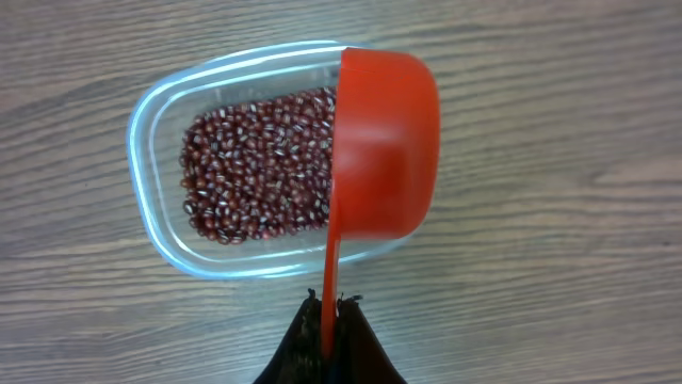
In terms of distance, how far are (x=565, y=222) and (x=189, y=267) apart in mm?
268

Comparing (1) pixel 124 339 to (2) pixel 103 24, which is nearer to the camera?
(2) pixel 103 24

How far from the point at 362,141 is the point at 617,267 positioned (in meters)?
0.285

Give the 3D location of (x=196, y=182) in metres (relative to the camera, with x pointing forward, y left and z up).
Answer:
(0.220, 0.090, 0.005)

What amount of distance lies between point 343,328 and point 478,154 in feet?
0.719

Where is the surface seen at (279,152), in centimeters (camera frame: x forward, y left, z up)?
(23.0, 3.9, 2.6)

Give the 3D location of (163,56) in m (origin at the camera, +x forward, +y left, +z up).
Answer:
(0.250, 0.127, 0.098)

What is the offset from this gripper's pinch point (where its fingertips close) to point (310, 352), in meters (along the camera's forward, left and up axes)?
(-0.031, 0.005, 0.005)

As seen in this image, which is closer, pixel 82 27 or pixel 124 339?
pixel 82 27

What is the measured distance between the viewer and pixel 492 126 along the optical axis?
25.6 cm

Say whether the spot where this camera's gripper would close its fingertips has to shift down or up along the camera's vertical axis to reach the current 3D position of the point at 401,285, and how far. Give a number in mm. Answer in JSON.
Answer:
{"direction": "down", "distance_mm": 39}

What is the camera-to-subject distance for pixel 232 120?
0.225m

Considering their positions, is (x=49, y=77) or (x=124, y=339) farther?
(x=124, y=339)

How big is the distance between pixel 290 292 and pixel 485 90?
0.696 feet

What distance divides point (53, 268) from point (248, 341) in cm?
16.2

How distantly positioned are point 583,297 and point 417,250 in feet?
0.455

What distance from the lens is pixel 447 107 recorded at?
25.5 cm

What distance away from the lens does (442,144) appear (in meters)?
0.257

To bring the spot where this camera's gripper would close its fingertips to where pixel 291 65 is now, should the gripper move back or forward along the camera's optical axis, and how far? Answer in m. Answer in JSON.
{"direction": "forward", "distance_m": 0.086}

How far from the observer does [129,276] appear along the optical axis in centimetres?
26.8

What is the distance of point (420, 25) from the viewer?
0.248 m

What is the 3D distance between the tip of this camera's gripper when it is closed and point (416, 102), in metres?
0.063

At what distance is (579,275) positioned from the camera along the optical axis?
10.58 inches

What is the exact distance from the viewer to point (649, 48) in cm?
25.0

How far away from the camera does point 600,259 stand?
0.267 m
